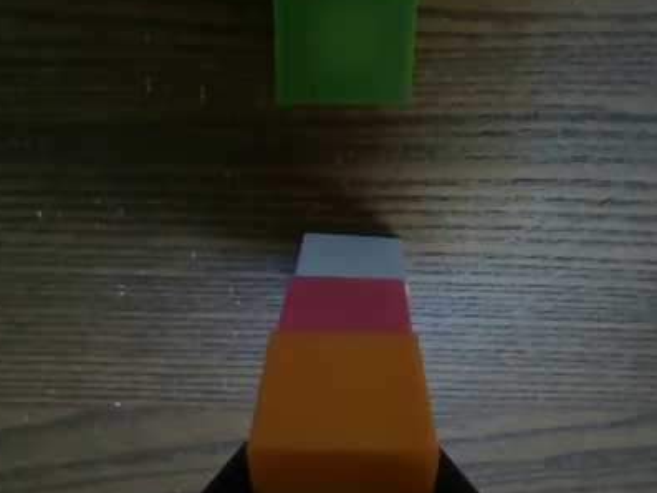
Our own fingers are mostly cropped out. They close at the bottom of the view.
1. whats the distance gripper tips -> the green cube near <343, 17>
8.3 centimetres.
